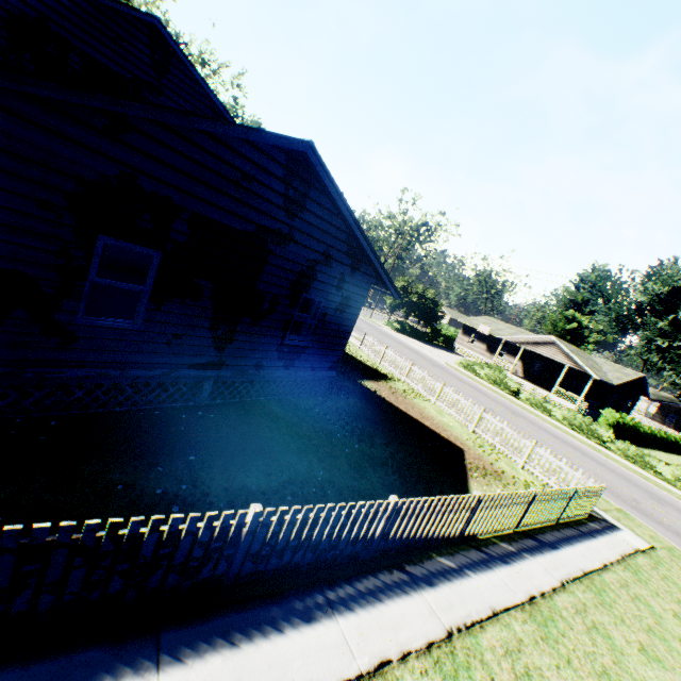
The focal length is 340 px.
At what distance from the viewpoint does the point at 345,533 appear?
5.39m

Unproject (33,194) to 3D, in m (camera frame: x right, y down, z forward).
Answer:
(-4.38, -2.09, 4.86)

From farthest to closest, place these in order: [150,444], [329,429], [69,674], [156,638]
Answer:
[329,429] → [150,444] → [156,638] → [69,674]

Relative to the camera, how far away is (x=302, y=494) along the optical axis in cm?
698

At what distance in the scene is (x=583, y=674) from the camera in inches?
213

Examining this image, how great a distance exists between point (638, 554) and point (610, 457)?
584 inches

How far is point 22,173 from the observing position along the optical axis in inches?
185

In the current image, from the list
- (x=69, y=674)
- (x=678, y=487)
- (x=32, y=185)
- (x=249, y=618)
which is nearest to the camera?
(x=69, y=674)

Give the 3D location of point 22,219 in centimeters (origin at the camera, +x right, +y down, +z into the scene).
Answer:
(-457, -174, 489)

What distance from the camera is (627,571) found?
8992 mm

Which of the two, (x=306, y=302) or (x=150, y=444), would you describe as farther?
(x=306, y=302)

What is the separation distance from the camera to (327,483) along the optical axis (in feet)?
25.1

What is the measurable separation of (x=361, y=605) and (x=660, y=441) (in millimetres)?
47397

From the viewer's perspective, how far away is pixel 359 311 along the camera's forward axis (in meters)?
12.1

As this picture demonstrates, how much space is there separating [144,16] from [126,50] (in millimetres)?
1289

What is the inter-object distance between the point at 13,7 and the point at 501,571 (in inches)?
782

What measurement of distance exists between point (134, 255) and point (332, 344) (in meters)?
10.4

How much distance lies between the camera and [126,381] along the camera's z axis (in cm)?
710

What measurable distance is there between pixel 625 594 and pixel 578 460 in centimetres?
1234

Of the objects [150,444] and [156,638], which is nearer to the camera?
[156,638]

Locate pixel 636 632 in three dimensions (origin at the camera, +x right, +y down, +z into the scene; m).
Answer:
(5.96, 5.88, 6.85)

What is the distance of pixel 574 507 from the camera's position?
10.6 metres

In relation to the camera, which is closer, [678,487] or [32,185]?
[32,185]
